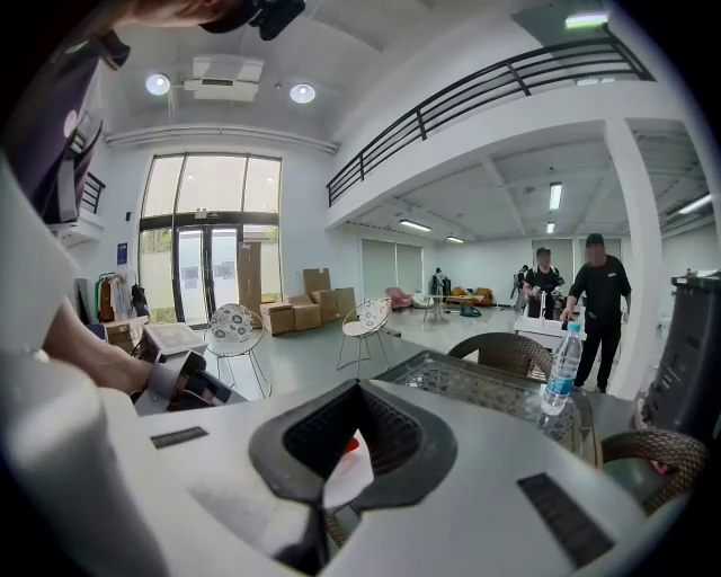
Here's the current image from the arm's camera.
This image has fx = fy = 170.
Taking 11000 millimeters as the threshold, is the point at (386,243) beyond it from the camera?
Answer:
No.
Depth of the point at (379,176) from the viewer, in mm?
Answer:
2440 millimeters.
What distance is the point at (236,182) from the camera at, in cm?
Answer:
307.6 centimeters.
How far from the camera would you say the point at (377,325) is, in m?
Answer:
1.635 meters.
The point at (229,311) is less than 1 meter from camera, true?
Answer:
No.
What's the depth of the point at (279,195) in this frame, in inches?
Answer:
140.0 inches.
